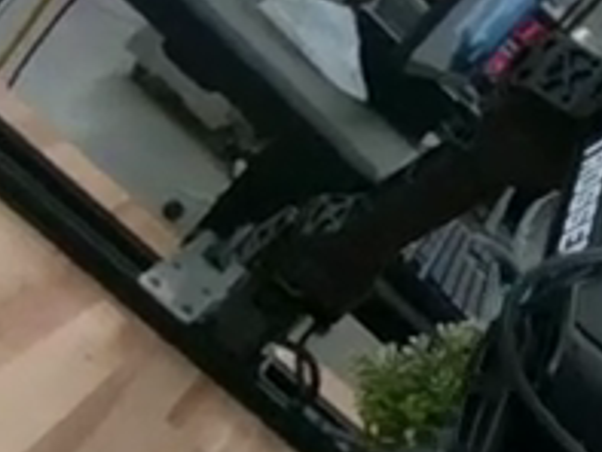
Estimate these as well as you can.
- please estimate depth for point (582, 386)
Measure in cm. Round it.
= 33
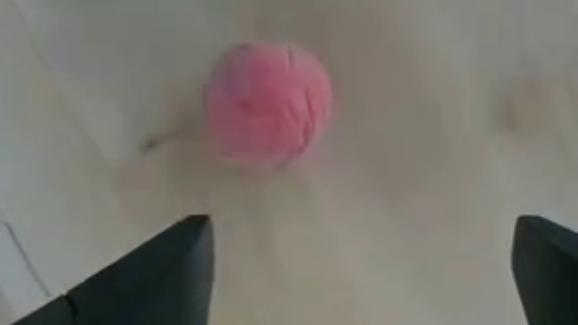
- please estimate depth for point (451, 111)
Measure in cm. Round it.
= 15
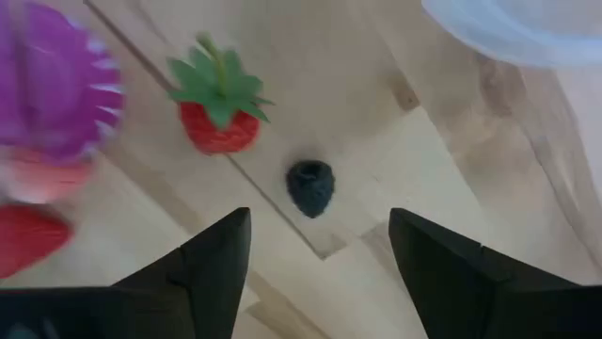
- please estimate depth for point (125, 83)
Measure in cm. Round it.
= 13
